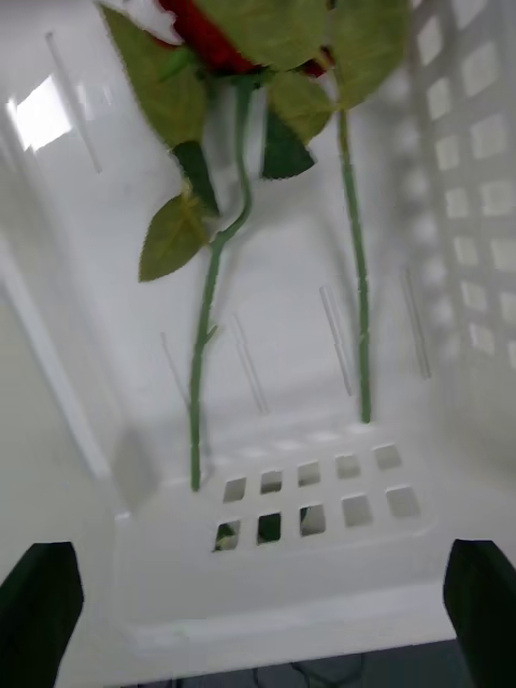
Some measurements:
further back: the spot at pixel [341, 234] or the spot at pixel [352, 49]: spot at pixel [341, 234]
lens-to-spot at pixel [61, 371] distance (millimetres): 257
camera-to-spot at pixel [211, 251] distance (millimetres): 255
camera depth of the spot at pixel [414, 177] (millimetres): 232
the spot at pixel [359, 600] camera distance (millimetres): 190
the spot at pixel [280, 55] camera range (millimetres): 161
